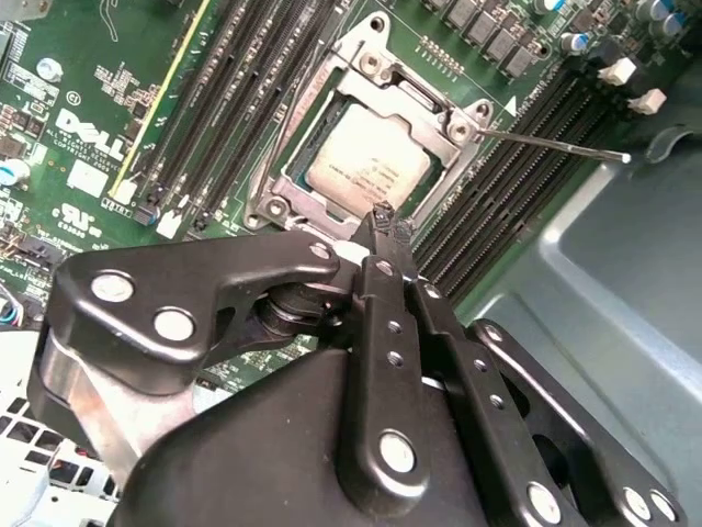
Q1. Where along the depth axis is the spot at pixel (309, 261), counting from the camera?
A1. 4.3 in, roughly.

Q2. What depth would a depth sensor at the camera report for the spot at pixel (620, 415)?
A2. Roughly 5.5 in.

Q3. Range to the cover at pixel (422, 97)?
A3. Depth: 6.8 in.

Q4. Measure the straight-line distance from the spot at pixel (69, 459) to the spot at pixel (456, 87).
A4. It comes to 10.3 in.

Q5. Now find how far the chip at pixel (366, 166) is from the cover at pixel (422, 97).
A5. Around 1.4 in, point to point.

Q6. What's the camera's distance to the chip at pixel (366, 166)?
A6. Around 7.1 in.

